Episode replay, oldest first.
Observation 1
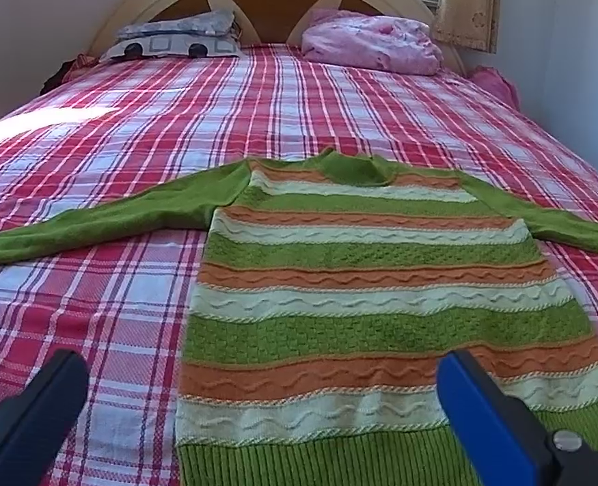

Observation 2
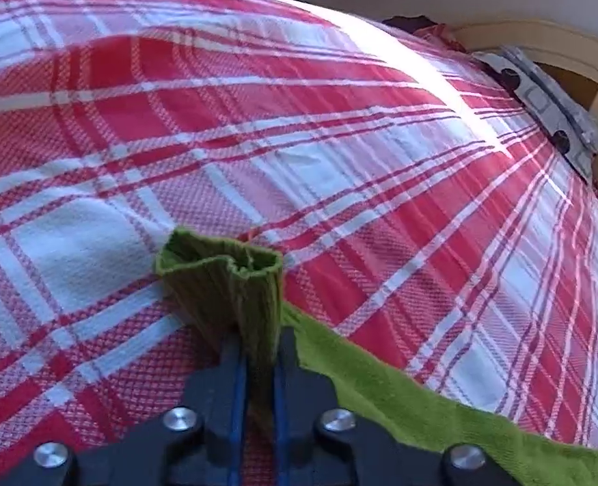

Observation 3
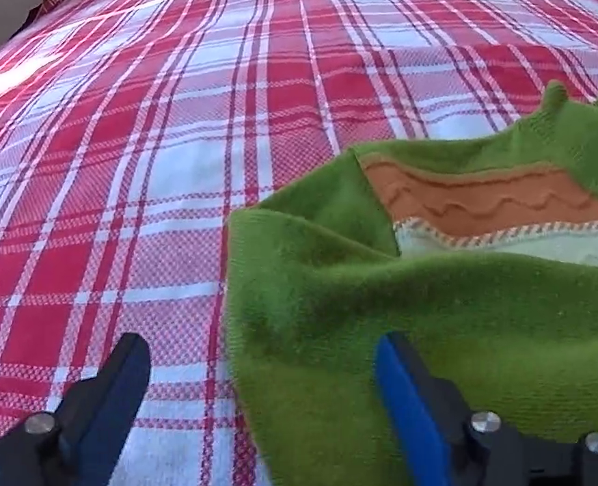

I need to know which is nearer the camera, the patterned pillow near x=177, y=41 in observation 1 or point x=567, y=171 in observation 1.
Point x=567, y=171 in observation 1.
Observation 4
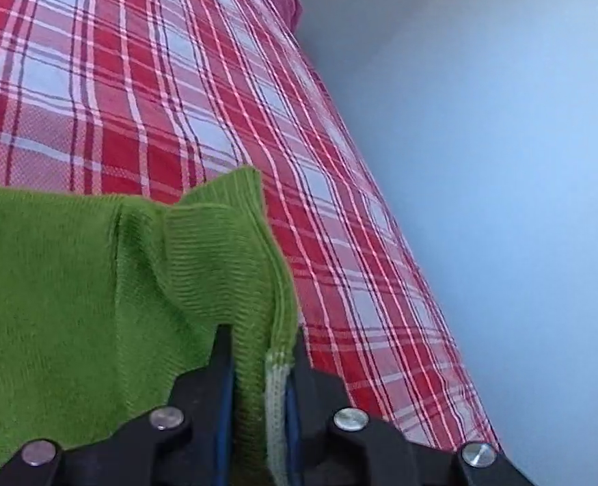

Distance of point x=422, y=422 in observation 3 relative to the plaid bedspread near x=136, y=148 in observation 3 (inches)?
8.8 inches.
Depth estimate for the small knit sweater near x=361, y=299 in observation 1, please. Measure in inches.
15.0 inches.
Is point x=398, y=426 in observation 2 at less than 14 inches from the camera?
Yes.
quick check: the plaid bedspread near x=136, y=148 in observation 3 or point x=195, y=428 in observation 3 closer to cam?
Point x=195, y=428 in observation 3.
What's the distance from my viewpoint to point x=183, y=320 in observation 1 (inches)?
14.0 inches.
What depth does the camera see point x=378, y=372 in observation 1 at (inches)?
12.3 inches.
